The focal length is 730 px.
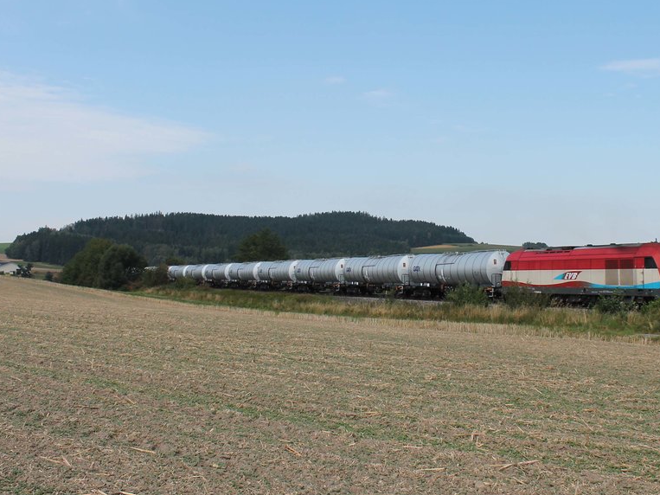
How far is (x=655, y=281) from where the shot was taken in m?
35.4

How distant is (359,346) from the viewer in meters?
19.1

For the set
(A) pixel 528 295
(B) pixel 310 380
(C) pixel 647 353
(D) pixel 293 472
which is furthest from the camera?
(A) pixel 528 295

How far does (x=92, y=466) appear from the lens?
7542mm

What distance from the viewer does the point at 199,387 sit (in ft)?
39.3

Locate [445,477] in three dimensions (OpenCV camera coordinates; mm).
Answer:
(1165, 2314, 7341)

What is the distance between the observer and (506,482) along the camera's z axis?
720cm

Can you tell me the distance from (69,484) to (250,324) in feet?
61.6

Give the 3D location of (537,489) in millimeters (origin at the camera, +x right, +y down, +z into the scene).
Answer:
(2021, 2352, 7014)

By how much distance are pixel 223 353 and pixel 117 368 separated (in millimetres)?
3204

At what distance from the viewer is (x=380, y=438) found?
28.7 ft

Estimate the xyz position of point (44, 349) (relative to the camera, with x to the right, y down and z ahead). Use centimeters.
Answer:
(-597, 213, 1590)

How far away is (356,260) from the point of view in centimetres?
5995

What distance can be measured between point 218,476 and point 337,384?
5382mm

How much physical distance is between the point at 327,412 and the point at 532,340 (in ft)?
45.8

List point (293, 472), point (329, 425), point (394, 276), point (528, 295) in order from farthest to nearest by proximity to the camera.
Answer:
point (394, 276), point (528, 295), point (329, 425), point (293, 472)

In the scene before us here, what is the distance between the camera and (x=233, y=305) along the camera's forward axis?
59.6m

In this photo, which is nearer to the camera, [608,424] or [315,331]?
[608,424]

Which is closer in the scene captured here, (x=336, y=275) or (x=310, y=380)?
(x=310, y=380)

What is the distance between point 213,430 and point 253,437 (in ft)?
2.10

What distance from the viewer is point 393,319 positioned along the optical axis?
116 feet

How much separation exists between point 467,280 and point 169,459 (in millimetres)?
39822
